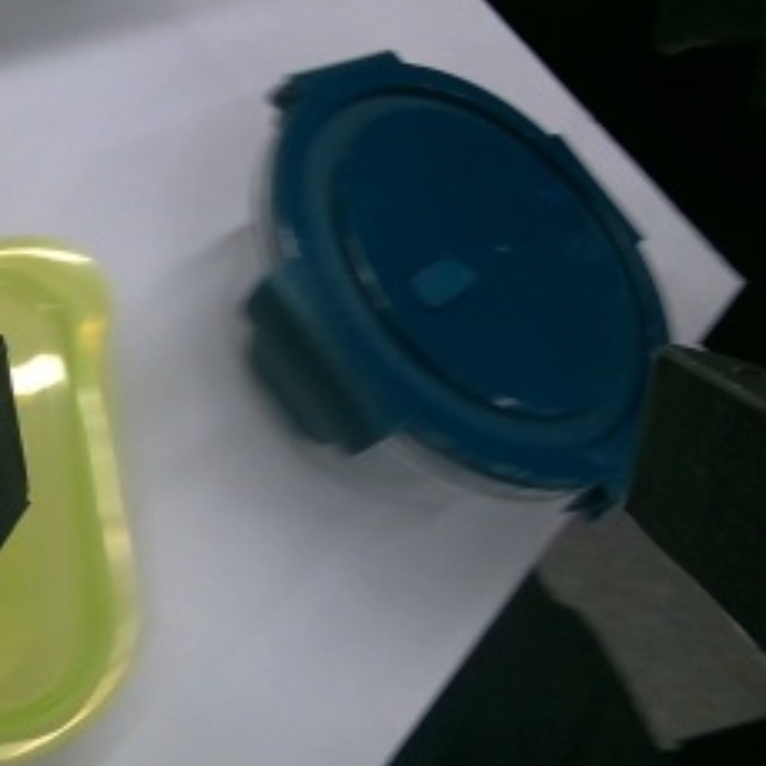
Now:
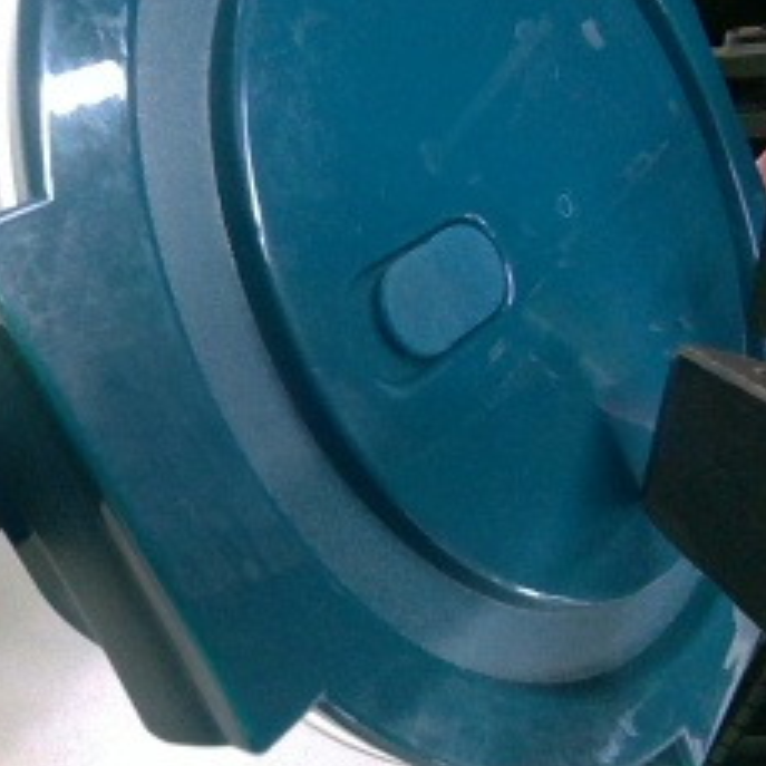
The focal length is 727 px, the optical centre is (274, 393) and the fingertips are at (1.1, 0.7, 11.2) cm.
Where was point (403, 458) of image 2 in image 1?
[431, 343]
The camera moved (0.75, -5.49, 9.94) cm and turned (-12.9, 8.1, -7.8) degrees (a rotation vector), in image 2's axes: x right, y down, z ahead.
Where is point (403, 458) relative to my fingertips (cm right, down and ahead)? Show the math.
In image 1: (431, 343)
Lens distortion: small
With the camera's turn undone = (431, 343) rotated by (12.9, -8.1, 7.8) degrees = (346, 192)
Disparity in y = 192 - 458 = -266 px
Pixels from centre = 192 - 393 = -201 px
Depth = (focal length * move down - pixels from centre * move ahead) / disparity = (727 * (-5.49) - (-201) * 9.94) / (-266) = (-3991.23 - (-1997.94)) / (-266) = -1993.29 / (-266) = 7.5 cm
Right of the camera = (x - centre x) * depth / focal length = (403 - 274) * 7.5 / 727 = 1.3 cm
Down from the camera = (y - centre y) * depth / focal length = (458 - 393) * 7.5 / 727 = 0.7 cm
From the fingertips = (right, down, depth) - fingertips = (1.3, 0.7, 7.5) - (1.1, 0.7, 11.2) = (0.2, 0.0, -3.7) cm
If I closed now, would that point be between the fingertips? maybe
